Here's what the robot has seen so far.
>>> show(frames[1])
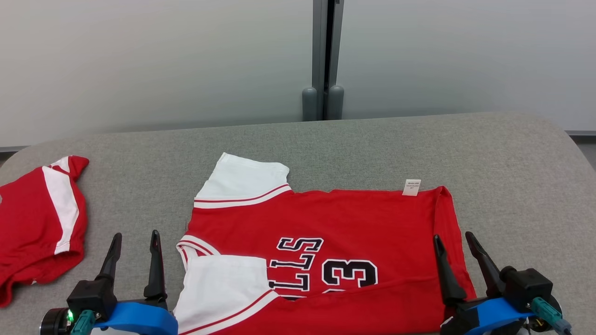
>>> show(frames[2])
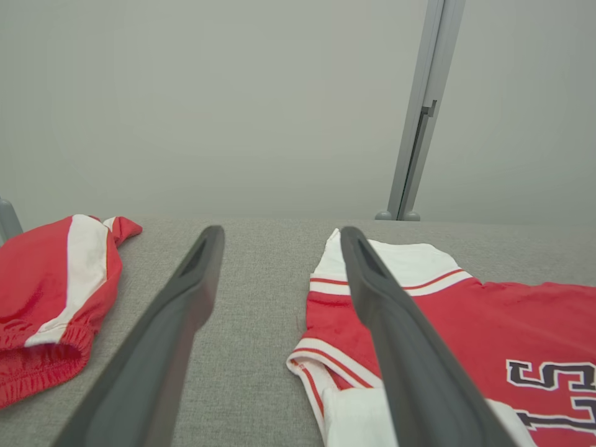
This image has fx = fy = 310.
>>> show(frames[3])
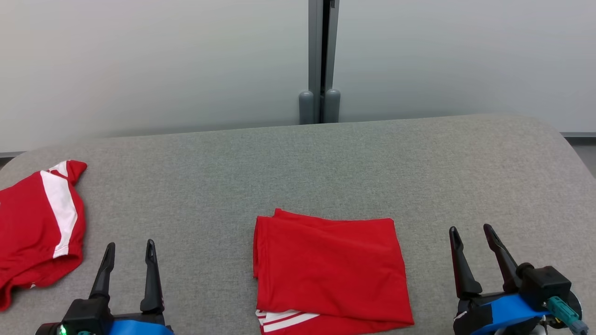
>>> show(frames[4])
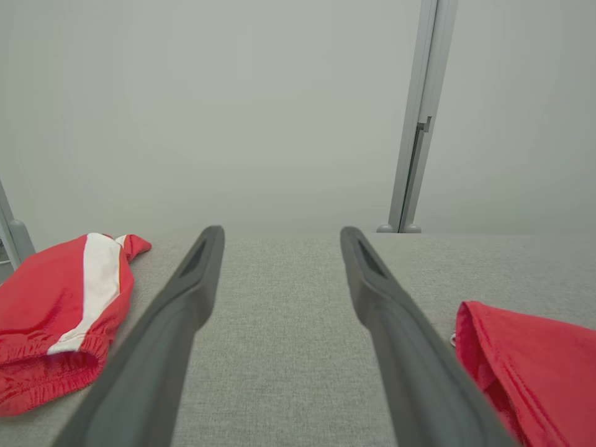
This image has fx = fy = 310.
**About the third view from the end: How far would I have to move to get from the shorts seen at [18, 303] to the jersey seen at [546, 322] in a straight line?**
445 mm

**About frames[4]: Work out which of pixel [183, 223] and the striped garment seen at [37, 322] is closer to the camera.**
the striped garment seen at [37, 322]

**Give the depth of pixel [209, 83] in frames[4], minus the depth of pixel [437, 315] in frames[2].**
355 mm

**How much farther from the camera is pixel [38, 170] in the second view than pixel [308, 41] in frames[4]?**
100 mm

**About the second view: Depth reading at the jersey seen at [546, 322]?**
266 mm

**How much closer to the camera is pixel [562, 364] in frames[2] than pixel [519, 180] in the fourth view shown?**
494 mm

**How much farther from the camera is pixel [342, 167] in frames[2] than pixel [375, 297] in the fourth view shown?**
619 mm

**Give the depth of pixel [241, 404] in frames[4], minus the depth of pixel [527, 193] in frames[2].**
-516 mm

